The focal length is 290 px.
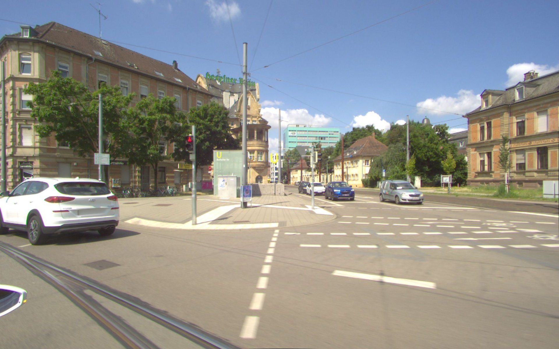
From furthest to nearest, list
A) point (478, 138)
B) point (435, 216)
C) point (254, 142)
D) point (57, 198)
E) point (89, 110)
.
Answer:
point (254, 142)
point (478, 138)
point (89, 110)
point (435, 216)
point (57, 198)

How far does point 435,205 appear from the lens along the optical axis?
18.2 metres

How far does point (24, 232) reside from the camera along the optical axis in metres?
8.91

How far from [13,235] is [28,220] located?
1755mm

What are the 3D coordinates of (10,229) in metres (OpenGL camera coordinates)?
(-7.69, -1.35, -8.17)

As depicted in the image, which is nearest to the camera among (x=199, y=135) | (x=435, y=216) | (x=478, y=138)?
(x=435, y=216)

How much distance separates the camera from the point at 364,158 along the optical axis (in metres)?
68.4

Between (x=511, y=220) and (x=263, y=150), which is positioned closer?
(x=511, y=220)

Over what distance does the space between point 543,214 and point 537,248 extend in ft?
28.5

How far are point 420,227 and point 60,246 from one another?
412 inches

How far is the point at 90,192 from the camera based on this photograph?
806cm

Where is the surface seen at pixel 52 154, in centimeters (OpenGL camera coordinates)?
(-2415, 255, -3034)

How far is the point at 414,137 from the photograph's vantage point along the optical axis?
5336cm

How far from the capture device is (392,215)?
1358 centimetres

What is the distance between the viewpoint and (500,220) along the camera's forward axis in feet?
36.1

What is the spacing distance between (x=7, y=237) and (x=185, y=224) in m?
4.95

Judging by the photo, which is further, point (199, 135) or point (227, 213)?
point (199, 135)

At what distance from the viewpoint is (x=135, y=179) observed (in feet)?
124

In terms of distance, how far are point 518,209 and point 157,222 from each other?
17.8m

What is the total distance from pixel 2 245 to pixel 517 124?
4850 cm

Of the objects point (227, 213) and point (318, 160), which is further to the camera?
point (318, 160)

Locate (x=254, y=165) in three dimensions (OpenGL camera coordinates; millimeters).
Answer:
(-4894, 2648, -55755)

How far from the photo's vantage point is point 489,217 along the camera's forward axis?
11898 mm
